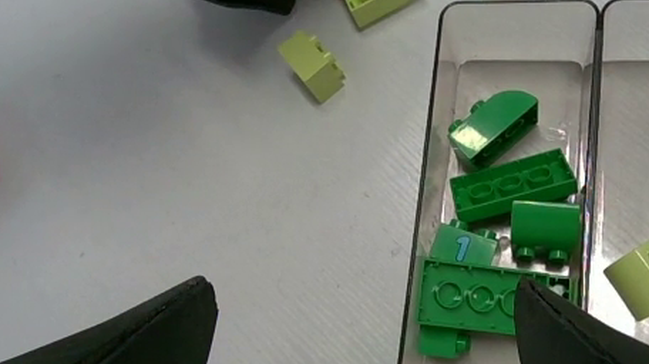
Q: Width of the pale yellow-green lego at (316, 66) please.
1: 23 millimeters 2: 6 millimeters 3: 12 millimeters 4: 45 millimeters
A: 1
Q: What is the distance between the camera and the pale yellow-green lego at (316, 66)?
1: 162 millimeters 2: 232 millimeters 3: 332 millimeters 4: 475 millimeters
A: 3
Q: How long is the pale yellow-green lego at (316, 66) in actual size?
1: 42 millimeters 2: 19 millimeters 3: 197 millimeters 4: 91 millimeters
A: 1
